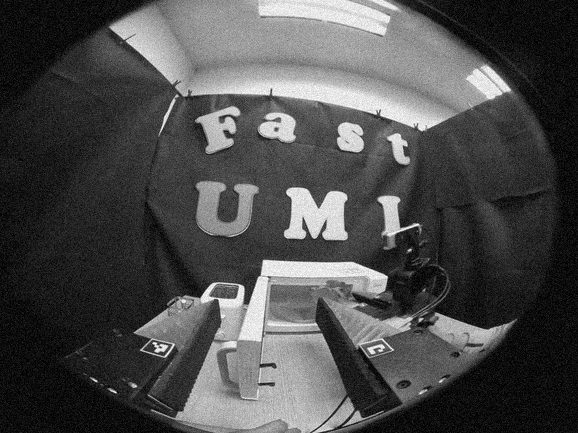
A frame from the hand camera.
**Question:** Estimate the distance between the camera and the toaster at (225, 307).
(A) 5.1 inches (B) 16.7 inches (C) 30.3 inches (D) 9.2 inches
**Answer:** B

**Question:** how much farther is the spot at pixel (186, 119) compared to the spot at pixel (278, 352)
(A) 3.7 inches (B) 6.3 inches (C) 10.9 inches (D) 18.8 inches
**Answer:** D

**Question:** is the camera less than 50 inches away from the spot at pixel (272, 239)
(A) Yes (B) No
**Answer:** A

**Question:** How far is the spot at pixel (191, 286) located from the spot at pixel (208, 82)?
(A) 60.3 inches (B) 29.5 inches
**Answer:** A

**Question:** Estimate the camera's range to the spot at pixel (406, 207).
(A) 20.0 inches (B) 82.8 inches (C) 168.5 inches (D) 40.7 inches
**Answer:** D

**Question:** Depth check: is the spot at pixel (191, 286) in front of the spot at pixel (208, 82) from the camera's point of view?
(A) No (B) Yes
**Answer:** B

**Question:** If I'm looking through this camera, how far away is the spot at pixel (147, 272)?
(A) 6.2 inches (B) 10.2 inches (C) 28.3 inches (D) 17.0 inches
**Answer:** C

